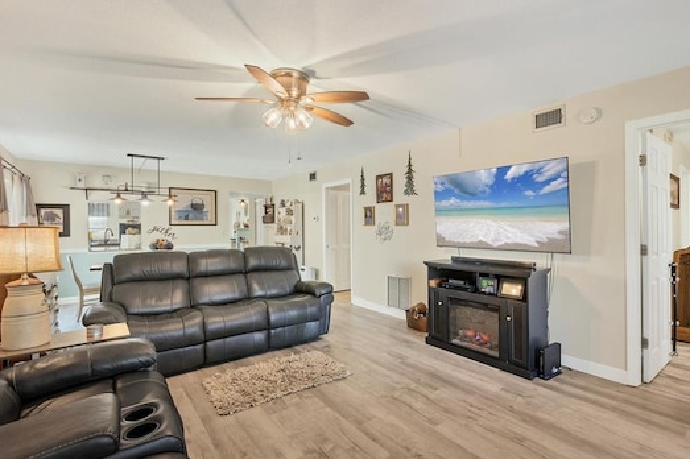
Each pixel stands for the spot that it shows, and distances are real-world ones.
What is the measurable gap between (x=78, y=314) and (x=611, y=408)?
22.2 ft

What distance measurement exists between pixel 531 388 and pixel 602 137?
7.18 ft

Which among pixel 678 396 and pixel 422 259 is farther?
pixel 422 259

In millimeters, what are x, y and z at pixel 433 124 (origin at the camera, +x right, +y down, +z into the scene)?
(1017, -1200, 3872)

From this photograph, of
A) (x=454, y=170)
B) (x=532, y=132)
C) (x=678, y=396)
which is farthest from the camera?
(x=454, y=170)

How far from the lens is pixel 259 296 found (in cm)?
417

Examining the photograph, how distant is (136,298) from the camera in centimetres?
361

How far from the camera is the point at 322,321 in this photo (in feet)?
13.7

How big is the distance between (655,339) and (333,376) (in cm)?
280

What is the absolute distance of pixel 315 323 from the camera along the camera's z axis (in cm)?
410

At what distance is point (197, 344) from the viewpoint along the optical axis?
3.41 m

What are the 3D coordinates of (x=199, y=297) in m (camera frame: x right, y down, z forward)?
(-1.53, 0.72, 3.87)

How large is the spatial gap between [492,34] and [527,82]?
879 mm

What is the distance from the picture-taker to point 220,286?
4008 millimetres

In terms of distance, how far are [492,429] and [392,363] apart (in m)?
1.26

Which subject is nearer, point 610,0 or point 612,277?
point 610,0

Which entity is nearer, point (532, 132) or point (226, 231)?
point (532, 132)

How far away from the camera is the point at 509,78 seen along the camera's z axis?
8.56 ft

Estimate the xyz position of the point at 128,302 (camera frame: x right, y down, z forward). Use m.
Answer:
(-2.07, 0.70, 3.56)

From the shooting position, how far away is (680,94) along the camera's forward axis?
7.84 ft

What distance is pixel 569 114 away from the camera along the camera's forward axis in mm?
3004

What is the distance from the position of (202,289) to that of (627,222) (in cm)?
409

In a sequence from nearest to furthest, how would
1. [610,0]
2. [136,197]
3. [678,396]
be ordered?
[610,0] → [678,396] → [136,197]
